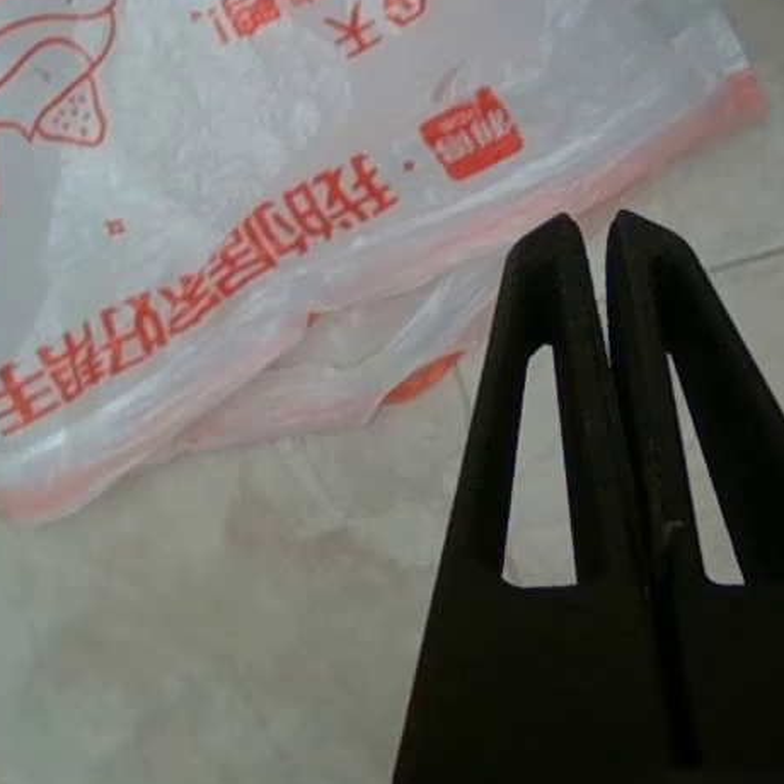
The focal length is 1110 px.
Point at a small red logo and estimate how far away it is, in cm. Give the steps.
Position in the image: (471, 135)
Edges: (437, 157), (510, 114)
Size in the image = √((510 - 437)² + (157 - 114)²) = 85 px
Actual size ≈ 3.5 cm
Depth = focal length × actual size / size in the image = 1110 × 3.5 / 85 = 45.7 cm
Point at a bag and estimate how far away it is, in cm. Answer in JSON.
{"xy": [220, 16], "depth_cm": 48.6}
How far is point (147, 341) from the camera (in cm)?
49.1
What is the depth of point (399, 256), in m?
0.485
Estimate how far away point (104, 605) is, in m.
0.559
